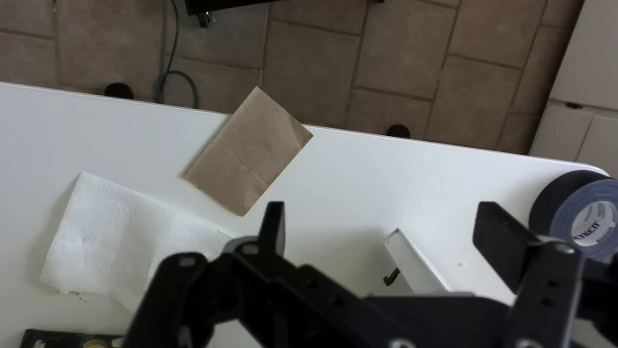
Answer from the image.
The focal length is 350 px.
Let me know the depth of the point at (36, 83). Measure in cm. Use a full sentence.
Measured from the camera, the point at (36, 83) is 104.8 cm away.
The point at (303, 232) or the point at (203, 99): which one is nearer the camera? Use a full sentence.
Depth-wise, of the point at (303, 232) and the point at (203, 99), the nearer is the point at (303, 232).
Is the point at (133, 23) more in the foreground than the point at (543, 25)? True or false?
True.
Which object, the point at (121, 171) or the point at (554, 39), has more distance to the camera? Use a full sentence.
Comparing the point at (554, 39) and the point at (121, 171), the more distant object is the point at (554, 39).
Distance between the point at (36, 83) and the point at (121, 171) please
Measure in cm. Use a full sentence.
Measured in 3D, the distance from the point at (36, 83) to the point at (121, 171) is 82.5 cm.
